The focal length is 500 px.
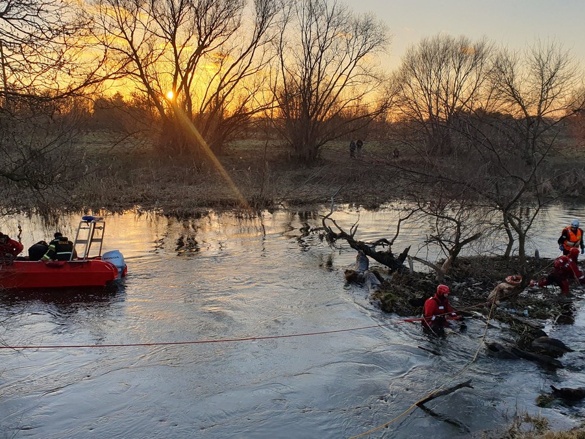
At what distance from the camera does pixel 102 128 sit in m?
36.2

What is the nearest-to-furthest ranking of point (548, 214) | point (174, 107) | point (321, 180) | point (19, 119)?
1. point (19, 119)
2. point (321, 180)
3. point (548, 214)
4. point (174, 107)

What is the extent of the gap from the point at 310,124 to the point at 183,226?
18.6 m

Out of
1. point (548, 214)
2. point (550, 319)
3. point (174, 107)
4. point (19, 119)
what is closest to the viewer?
point (19, 119)

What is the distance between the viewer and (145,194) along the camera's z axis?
28221 millimetres

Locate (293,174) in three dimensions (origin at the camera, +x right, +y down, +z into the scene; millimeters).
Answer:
(68, -3306, 36416)

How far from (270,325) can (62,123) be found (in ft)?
17.8

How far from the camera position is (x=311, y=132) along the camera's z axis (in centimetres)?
3782

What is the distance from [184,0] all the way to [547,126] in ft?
82.9

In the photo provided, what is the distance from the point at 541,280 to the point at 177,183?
24.9 m

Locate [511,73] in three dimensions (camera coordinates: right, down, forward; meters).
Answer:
(7.05, -4.72, 15.69)

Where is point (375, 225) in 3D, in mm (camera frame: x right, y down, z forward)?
(3735, 245, 22124)

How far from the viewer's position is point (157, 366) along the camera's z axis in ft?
28.0

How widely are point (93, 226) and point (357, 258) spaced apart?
7350mm

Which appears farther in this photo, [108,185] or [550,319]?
[108,185]

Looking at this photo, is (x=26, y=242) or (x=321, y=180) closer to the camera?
(x=321, y=180)

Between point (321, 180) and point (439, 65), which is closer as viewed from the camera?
point (321, 180)

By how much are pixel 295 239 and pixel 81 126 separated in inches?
418

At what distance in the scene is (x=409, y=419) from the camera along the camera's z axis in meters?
6.79

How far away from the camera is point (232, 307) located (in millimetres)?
11442

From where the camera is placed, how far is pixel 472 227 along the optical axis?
1306cm

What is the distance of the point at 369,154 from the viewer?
14444 millimetres

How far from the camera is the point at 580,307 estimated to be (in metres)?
11.2
